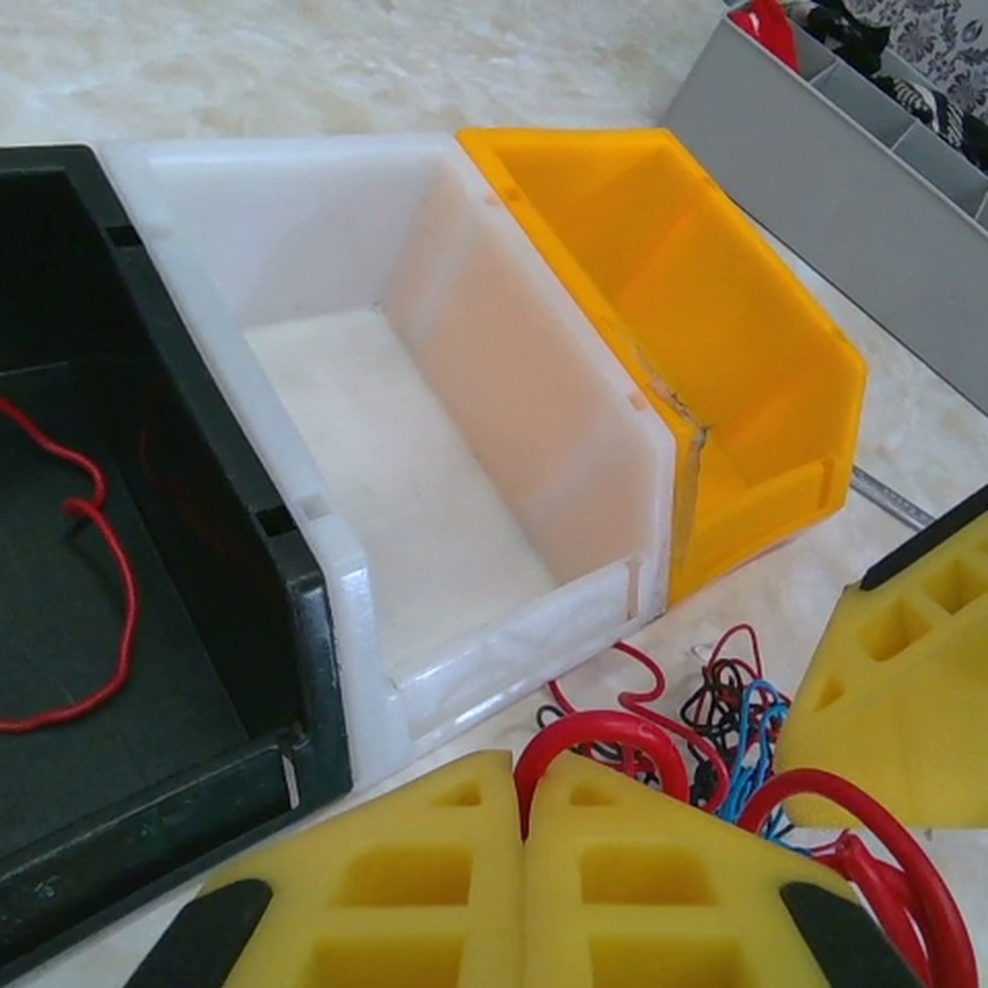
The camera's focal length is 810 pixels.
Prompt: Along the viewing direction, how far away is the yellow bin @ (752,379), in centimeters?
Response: It's about 36.0 cm away.

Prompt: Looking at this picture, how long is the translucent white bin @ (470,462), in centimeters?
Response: 18.4 cm, roughly.

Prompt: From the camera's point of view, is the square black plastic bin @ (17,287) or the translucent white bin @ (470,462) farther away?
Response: My answer is the translucent white bin.

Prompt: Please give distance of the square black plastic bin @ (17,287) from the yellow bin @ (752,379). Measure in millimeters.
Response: Around 280 mm.

